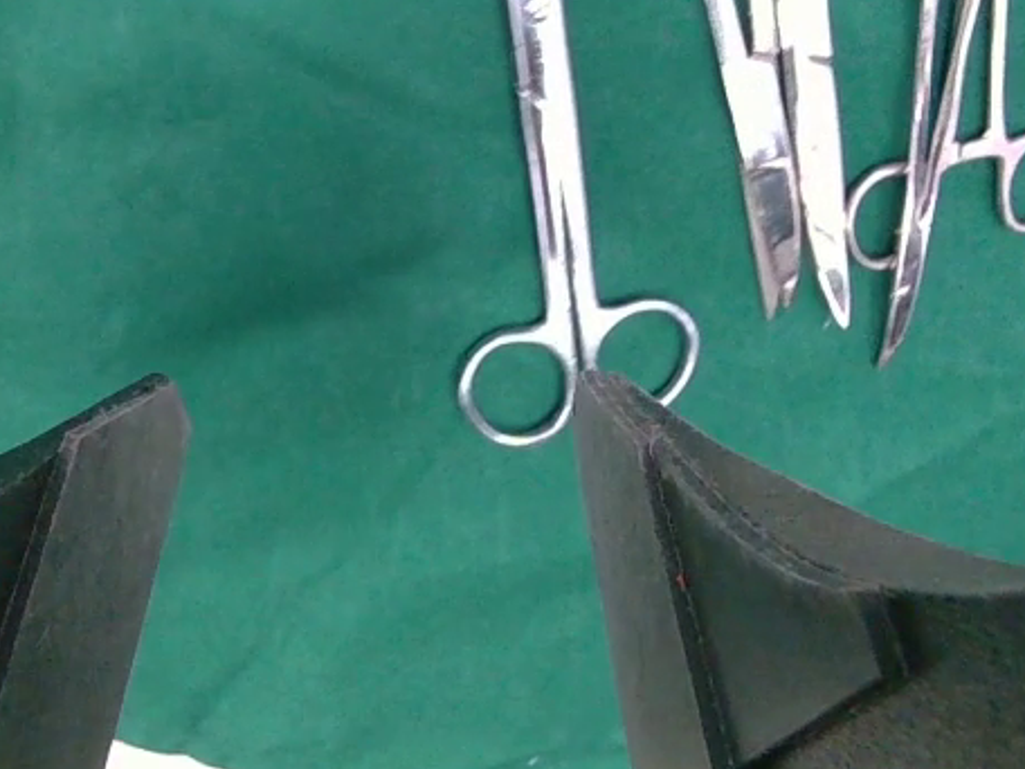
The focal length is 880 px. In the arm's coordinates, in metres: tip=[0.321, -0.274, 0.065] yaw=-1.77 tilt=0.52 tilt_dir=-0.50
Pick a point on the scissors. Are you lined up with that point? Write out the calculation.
Scissors: pixel (574, 327)
Spot straight below the gripper: (349, 293)
Offset right in the picture ≈ 0.051 m
Offset up in the picture ≈ -0.011 m
Picture right, in the arm's axes = (cos(yaw), sin(yaw)) = (cos(-1.77), sin(-1.77)) = (-0.198, -0.980)
Picture up, in the arm's axes = (-sin(yaw), cos(yaw)) = (0.980, -0.198)
Move = offset right · picture right + offset up · picture up = 0.051 · (-0.198, -0.980) + (-0.011) · (0.980, -0.198) = (-0.021, -0.048) m
New position = tip + move = (0.321, -0.274) + (-0.021, -0.048) = (0.300, -0.322) m
Length of the move = √((-0.021)² + (-0.048)²) = 0.052 m
Lined up (within 0.02 m)? 0.052 ≥ 0.02, so no
